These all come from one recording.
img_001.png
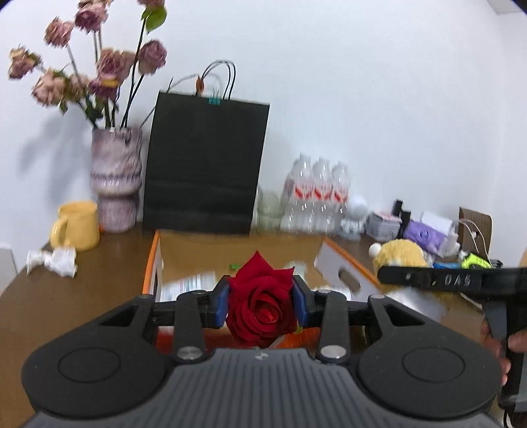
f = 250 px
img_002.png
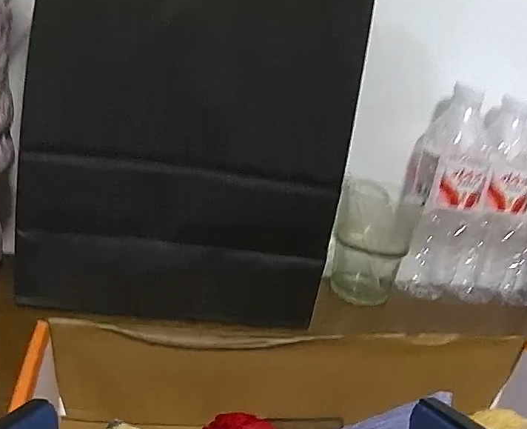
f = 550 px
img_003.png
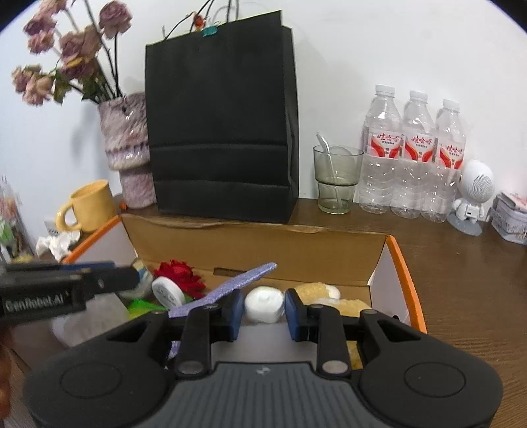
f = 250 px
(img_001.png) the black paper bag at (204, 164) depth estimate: 52 cm
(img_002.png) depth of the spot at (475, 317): 55 cm
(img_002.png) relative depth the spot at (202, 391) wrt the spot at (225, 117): -9 cm
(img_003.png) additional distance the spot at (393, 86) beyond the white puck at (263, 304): 19 cm
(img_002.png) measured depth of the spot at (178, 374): 31 cm
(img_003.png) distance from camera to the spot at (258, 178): 37 cm
